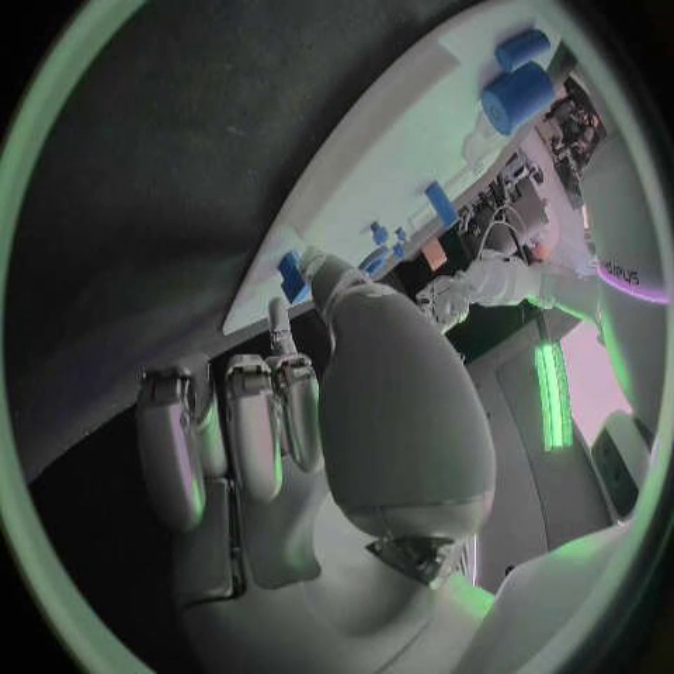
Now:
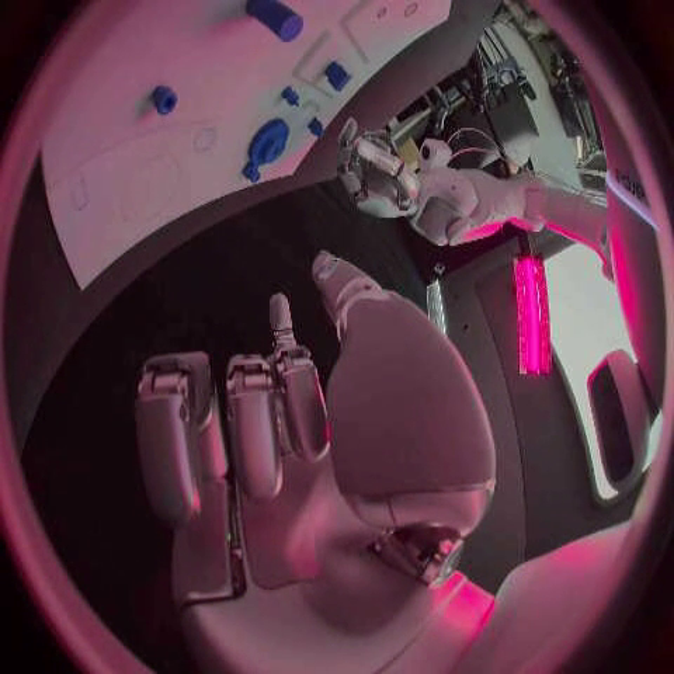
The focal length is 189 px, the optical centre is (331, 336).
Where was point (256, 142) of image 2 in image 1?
[368, 261]
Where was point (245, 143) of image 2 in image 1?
[360, 260]
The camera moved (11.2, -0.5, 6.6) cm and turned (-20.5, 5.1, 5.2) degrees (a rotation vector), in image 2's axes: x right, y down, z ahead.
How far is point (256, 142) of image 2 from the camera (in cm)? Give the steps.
Match in image 1: (368, 261)
Lens distortion: too large to triangulate
Depth by eye ≈ 17.4 cm
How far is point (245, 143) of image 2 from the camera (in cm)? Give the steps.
Match in image 1: (360, 260)
Lens distortion: too large to triangulate
Depth by eye ≈ 16.8 cm
